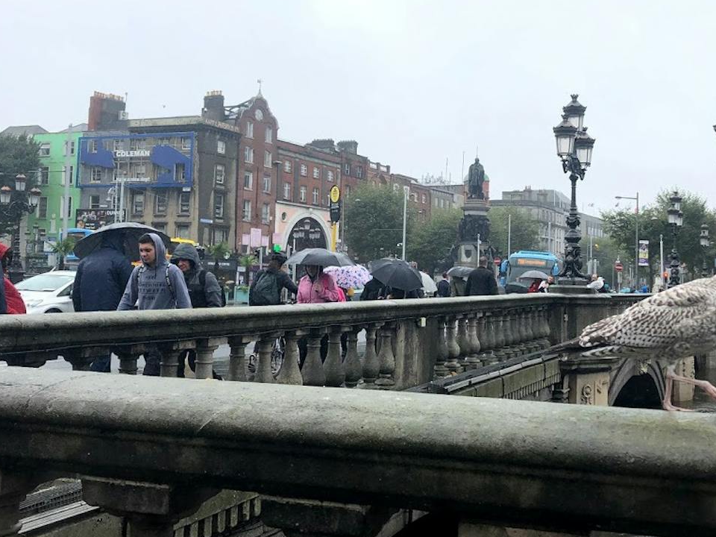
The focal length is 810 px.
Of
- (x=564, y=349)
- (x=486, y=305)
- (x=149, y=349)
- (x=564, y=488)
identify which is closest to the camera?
(x=564, y=488)

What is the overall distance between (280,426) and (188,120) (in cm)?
6702

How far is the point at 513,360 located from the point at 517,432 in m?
9.56

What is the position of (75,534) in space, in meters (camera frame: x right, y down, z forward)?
(-1.28, 1.21, 3.89)

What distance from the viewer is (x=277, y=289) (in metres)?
9.33

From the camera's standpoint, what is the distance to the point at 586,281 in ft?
52.5

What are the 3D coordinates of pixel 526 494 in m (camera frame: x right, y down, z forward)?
(0.34, 0.46, 1.65)

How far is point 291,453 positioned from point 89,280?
605 cm

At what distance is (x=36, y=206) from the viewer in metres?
33.5

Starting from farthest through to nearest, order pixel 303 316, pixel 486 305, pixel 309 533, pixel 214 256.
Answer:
pixel 214 256
pixel 486 305
pixel 303 316
pixel 309 533

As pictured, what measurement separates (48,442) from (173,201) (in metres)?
66.8

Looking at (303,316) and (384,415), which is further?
(303,316)

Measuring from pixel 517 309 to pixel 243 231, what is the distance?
59493mm

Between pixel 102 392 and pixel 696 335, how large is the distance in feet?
8.06

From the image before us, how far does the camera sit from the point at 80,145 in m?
68.9

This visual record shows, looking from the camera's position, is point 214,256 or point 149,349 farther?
point 214,256

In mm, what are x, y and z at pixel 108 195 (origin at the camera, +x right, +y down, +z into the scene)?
(-20169, -5947, 67745)

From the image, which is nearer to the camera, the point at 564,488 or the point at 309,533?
the point at 564,488

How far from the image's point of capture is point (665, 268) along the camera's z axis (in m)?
59.6

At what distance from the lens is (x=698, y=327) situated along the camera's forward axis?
3374 millimetres

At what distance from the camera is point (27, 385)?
2.13m

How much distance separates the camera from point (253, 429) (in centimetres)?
185

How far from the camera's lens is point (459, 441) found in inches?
65.8
